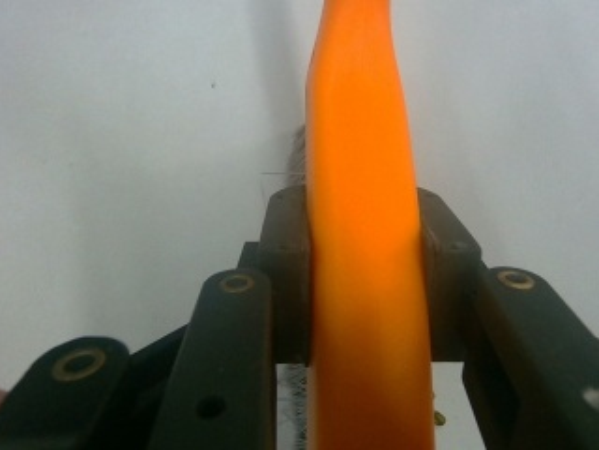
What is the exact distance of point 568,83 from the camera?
16.6 centimetres

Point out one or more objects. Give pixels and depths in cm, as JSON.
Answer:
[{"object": "orange handle", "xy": [362, 233], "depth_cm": 7.8}, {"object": "white table", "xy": [94, 120], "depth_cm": 16.4}]

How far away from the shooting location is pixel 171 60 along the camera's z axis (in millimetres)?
171

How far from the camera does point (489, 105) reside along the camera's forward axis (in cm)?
16.4

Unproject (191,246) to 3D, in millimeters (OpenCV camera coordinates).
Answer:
(-39, 8, 149)

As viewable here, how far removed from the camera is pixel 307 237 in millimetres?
81

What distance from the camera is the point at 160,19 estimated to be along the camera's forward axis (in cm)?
17.7

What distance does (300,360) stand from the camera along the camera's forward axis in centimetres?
7.8

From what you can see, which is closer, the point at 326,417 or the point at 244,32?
the point at 326,417

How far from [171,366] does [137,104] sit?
0.13 metres

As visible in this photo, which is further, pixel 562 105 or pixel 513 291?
pixel 562 105

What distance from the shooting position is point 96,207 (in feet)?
0.51

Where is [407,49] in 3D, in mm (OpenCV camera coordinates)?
(46, -75, 172)

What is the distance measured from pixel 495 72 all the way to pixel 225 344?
0.17 metres

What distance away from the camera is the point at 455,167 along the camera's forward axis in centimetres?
15.6

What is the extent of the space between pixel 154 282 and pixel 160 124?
0.204ft

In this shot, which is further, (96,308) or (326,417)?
(96,308)

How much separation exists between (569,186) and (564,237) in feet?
0.07
